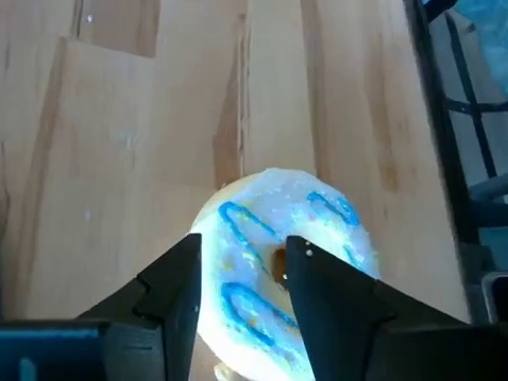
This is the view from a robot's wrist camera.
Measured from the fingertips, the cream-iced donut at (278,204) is 0.032 metres away.
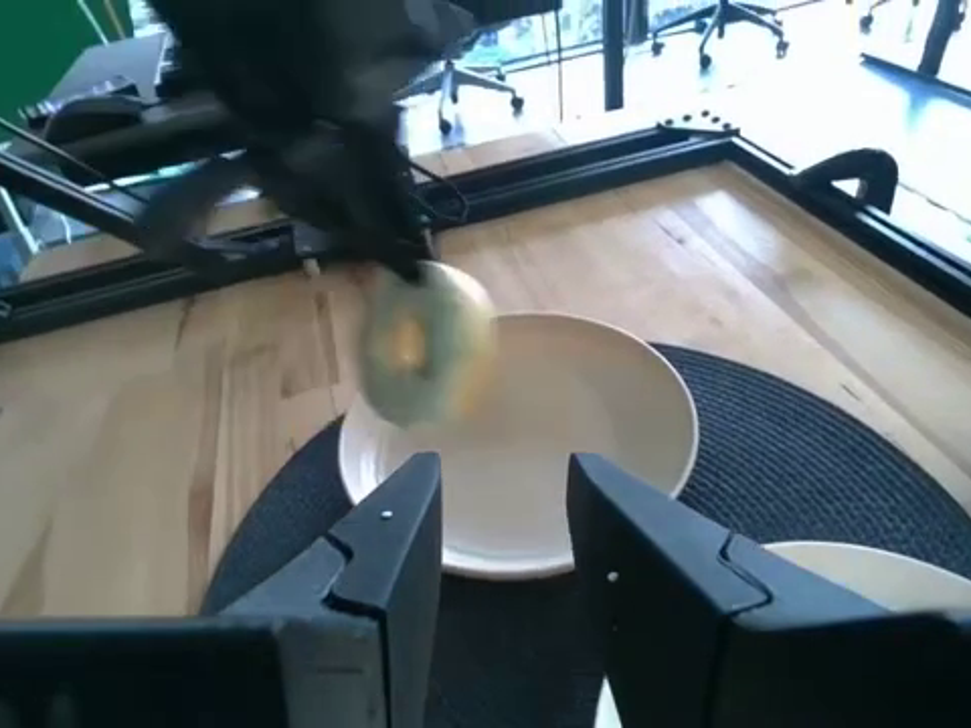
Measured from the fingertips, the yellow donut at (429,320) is 0.200 metres away.
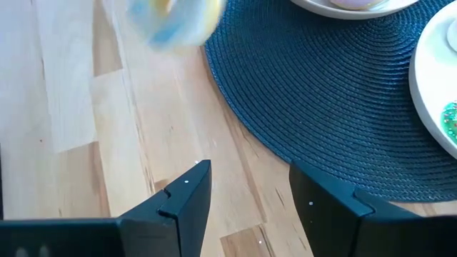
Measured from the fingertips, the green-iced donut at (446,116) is 0.199 metres away.
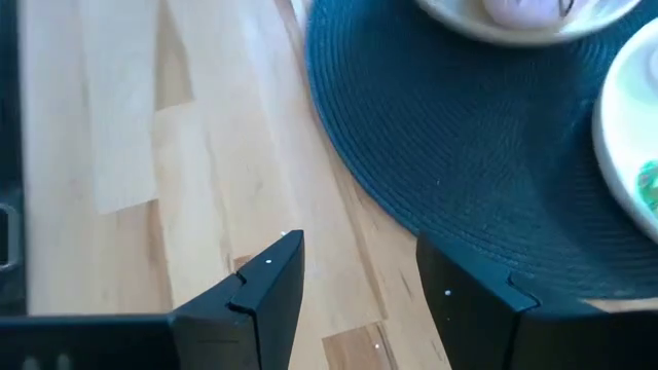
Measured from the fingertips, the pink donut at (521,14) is 0.215 metres away.
